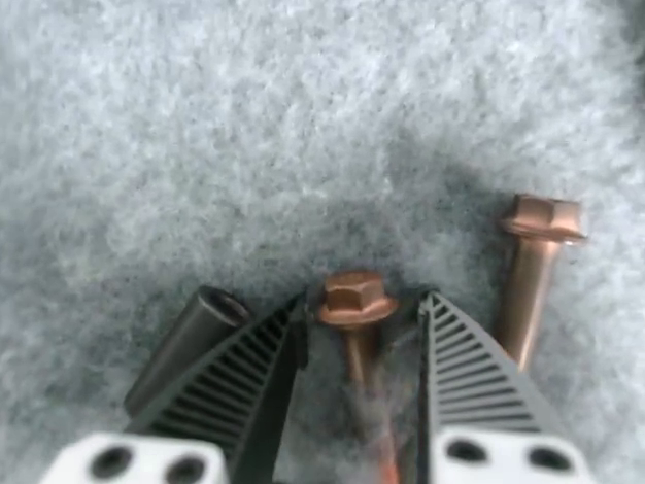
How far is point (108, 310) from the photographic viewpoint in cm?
11.7

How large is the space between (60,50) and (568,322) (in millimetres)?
142

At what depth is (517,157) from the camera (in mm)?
115

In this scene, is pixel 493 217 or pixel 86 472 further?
pixel 493 217

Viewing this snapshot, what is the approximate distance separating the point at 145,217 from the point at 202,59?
0.04 meters

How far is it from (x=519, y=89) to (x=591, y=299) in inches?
2.21

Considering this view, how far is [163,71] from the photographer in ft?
0.37

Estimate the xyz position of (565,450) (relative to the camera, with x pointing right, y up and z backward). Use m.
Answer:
(0.036, -0.031, -0.070)

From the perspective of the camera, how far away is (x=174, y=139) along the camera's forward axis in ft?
0.37

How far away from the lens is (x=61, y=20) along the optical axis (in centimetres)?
11.0

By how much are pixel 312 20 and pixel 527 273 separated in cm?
7.9

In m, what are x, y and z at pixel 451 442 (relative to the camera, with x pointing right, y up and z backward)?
(0.020, -0.032, -0.074)

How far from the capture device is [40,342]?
118mm

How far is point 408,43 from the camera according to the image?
0.11 metres

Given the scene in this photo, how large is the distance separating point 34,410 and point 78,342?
2.2 cm

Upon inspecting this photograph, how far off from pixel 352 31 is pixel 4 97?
85 mm

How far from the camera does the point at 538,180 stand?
116mm

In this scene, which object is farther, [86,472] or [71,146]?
[71,146]

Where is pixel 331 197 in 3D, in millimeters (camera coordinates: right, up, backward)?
(2, 11, -116)

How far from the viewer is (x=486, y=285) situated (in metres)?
0.12
